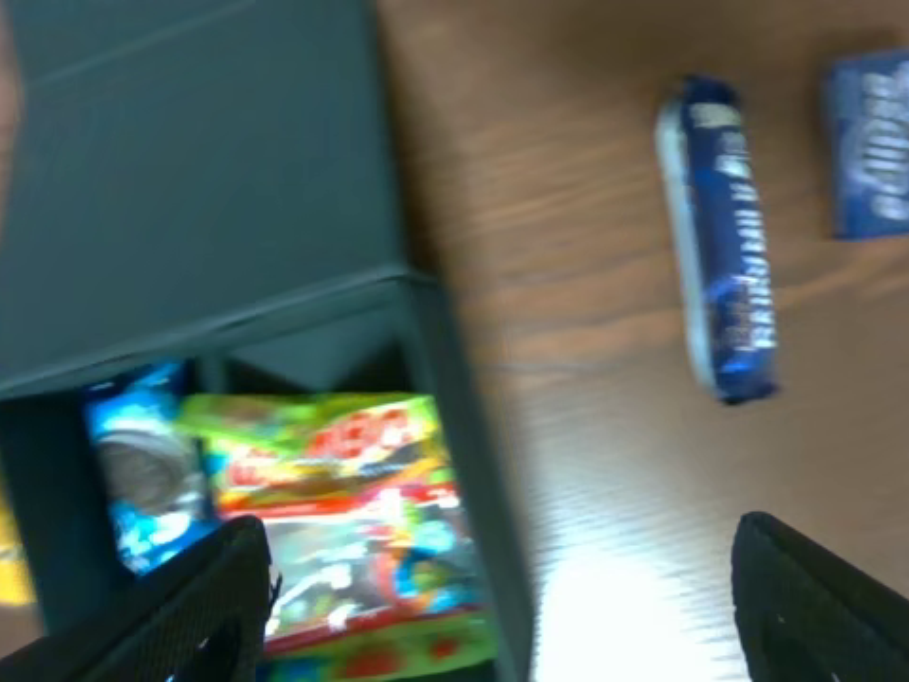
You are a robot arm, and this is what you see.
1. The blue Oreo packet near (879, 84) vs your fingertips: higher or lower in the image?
higher
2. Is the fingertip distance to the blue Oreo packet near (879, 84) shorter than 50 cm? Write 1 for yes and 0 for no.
1
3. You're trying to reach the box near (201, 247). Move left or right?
left
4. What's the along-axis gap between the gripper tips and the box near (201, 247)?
0.177 m
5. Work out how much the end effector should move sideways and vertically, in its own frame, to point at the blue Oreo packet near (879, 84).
0.163 m to the right; 0.062 m up
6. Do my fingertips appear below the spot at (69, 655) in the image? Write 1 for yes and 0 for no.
0
